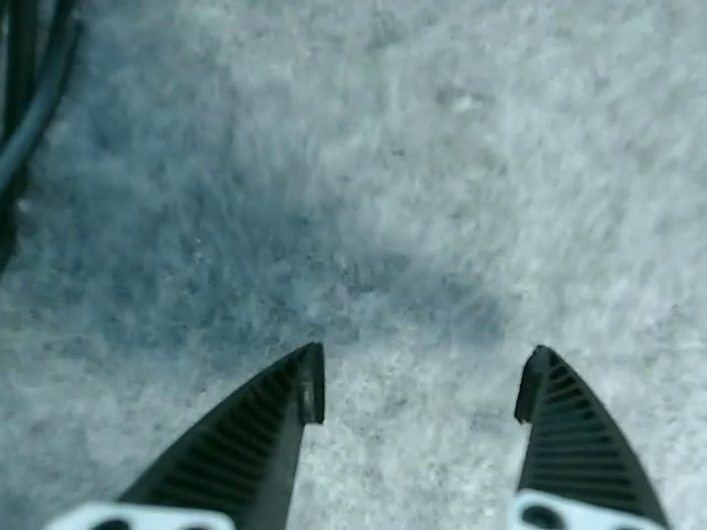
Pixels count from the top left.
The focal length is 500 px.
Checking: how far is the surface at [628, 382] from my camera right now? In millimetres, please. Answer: About 141 millimetres
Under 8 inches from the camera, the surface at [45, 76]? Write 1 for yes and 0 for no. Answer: 1
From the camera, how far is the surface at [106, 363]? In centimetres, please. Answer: About 12.7 centimetres
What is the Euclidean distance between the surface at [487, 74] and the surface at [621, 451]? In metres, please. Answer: About 0.094 metres
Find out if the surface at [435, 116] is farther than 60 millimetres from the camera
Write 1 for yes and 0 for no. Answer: 1
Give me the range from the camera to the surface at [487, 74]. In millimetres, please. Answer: About 131 millimetres
